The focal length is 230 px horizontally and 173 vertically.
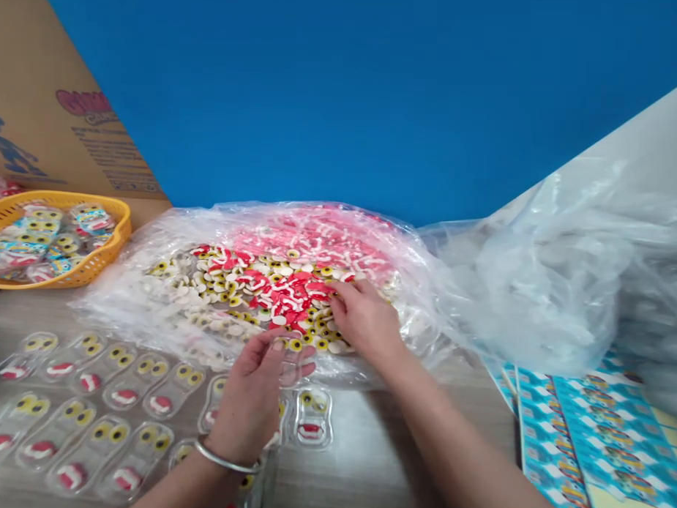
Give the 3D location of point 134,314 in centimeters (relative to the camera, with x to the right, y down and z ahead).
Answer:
(-28.0, 11.2, 26.3)

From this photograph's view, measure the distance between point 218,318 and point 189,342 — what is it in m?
0.055

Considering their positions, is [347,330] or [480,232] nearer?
[347,330]

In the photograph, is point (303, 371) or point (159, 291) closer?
point (303, 371)

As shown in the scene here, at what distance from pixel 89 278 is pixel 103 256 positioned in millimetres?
55

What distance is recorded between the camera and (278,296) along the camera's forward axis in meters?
0.367

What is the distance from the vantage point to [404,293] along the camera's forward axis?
1.229 feet

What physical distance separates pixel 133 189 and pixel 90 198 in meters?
0.125

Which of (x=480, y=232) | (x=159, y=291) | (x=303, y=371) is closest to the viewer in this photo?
(x=303, y=371)

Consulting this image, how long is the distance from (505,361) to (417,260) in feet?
0.816

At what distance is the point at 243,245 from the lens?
0.403m

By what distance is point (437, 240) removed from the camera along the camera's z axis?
1.533ft

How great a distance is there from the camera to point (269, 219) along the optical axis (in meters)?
0.385

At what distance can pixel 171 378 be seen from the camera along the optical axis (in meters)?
0.268

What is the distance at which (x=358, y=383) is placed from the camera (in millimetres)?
304

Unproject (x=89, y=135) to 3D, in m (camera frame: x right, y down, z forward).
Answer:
(-0.430, -0.279, 0.315)

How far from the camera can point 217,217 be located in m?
0.351

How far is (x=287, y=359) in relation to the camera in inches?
11.23

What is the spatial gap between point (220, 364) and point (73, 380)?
0.614 feet

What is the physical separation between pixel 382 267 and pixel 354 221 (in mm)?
113

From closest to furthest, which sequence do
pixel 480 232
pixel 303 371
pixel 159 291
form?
1. pixel 303 371
2. pixel 159 291
3. pixel 480 232

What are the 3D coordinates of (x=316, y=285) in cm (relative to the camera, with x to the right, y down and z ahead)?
(-3.8, 7.0, 37.9)
